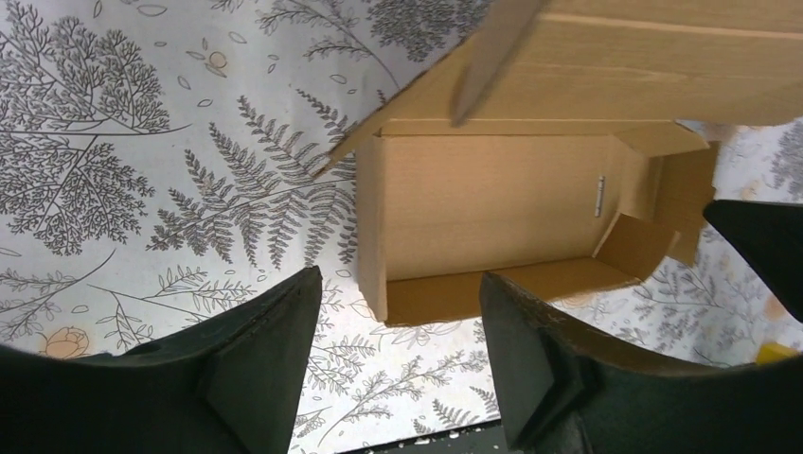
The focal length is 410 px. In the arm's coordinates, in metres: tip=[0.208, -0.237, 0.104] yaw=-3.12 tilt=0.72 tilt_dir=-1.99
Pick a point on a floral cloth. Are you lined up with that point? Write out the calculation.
Floral cloth: at (182, 103)
Going straight down, the gripper lands at: (342, 227)
Error right in the picture ≈ -0.076 m
Error up in the picture ≈ 0.067 m
Picture right, in the arm's axes = (cos(yaw), sin(yaw)) = (cos(-3.12), sin(-3.12)) = (-1.000, -0.022)
Picture up, in the arm's axes = (-sin(yaw), cos(yaw)) = (0.022, -1.000)
Move = error right × picture right + error up × picture up = -0.076 × (-1.000, -0.022) + 0.067 × (0.022, -1.000) = (0.077, -0.065) m
Goal = tip + move = (0.208, -0.237) + (0.077, -0.065) = (0.285, -0.302) m
Length of the move = √(0.077² + (-0.065)²) = 0.101 m
Lined up (within 0.02 m)? 0.101 ≥ 0.02, so no
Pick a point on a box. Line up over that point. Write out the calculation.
Box: at (550, 194)
Going straight down, the gripper lands at: (342, 227)
Error right in the picture ≈ 0.143 m
Error up in the picture ≈ 0.012 m
Picture right, in the arm's axes = (cos(yaw), sin(yaw)) = (cos(-3.12), sin(-3.12)) = (-1.000, -0.022)
Picture up, in the arm's axes = (-sin(yaw), cos(yaw)) = (0.022, -1.000)
Move = error right × picture right + error up × picture up = 0.143 × (-1.000, -0.022) + 0.012 × (0.022, -1.000) = (-0.143, -0.015) m
Goal = tip + move = (0.208, -0.237) + (-0.143, -0.015) = (0.065, -0.252) m
Length of the move = √((-0.143)² + (-0.015)²) = 0.144 m
Lined up to begin with (within 0.02 m)? 0.144 ≥ 0.02, so no
